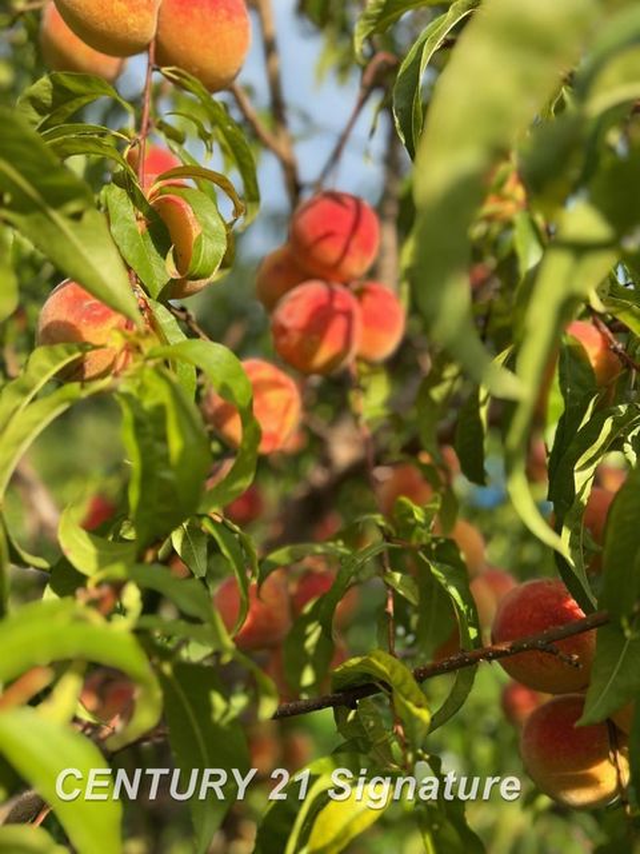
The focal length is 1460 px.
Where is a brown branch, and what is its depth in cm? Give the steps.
Pixel: (452, 665)
Edge pixels: (274, 715), (607, 619)
Size in pixels = sqrt((607 - 274)**2 + (715 - 619)**2) = 347 px
Physical size ~ 17.6 cm
Distance = focal length * physical size / size in pixels = 1460 * 17.6 / 347 = 74.1 cm
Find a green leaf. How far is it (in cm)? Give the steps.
Pixel: (163, 451)
Edge pixels: (166, 534), (171, 350)
Size in pixels = sqrt((171 - 166)**2 + (534 - 350)**2) = 184 px
Physical size ~ 8.2 cm
Distance = focal length * physical size / size in pixels = 1460 * 8.2 / 184 = 65.1 cm
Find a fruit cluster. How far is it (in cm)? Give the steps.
Pixel: (330, 288)
Edge pixels: (324, 192), (334, 371)
Size in pixels = sqrt((334 - 324)**2 + (371 - 192)**2) = 179 px
Physical size ~ 14.1 cm
Distance = focal length * physical size / size in pixels = 1460 * 14.1 / 179 = 115.0 cm
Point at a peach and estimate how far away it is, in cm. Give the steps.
Pixel: (535, 621)
Edge pixels: (522, 585), (567, 691)
Size in pixels = sqrt((567 - 522)**2 + (691 - 585)**2) = 115 px
Physical size ~ 6.7 cm
Distance = focal length * physical size / size in pixels = 1460 * 6.7 / 115 = 85.1 cm
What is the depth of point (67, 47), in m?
1.02
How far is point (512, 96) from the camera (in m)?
0.53
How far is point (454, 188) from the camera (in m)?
0.53
